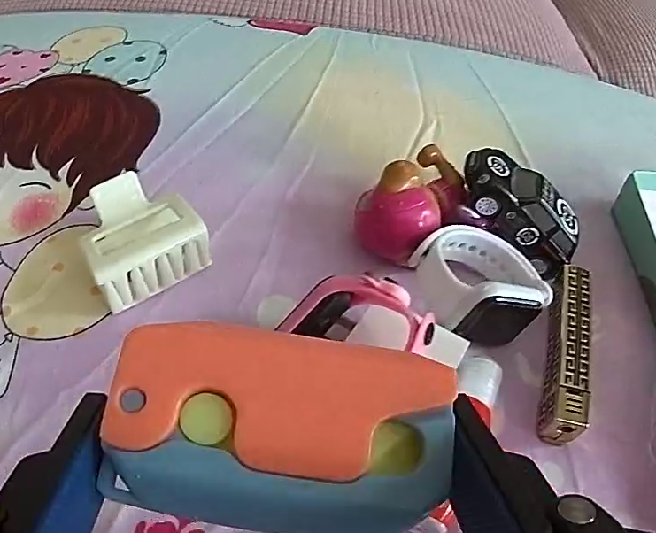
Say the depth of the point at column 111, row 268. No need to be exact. Roughly 0.20 m.
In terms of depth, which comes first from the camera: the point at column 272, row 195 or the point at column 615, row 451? The point at column 615, row 451 is closer to the camera.
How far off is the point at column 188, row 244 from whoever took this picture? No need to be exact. That's 0.22 m.
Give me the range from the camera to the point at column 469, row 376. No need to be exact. Close to 0.21 m.
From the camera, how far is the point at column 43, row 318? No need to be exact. Approximately 0.22 m.
